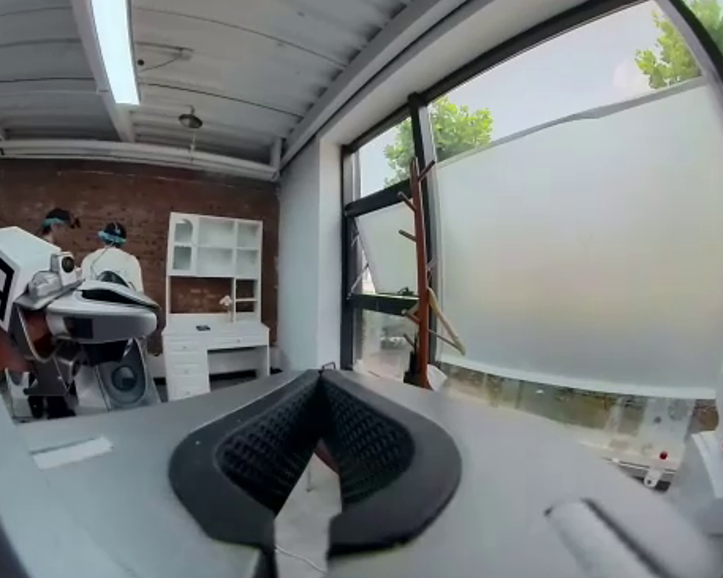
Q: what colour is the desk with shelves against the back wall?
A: white
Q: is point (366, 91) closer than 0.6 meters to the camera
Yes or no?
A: No
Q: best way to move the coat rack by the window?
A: grip the main pole, keep it upright
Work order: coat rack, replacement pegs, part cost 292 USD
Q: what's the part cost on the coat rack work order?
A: 292 USD
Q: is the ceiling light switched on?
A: yes, it's lit
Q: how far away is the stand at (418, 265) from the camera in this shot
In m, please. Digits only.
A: 0.84
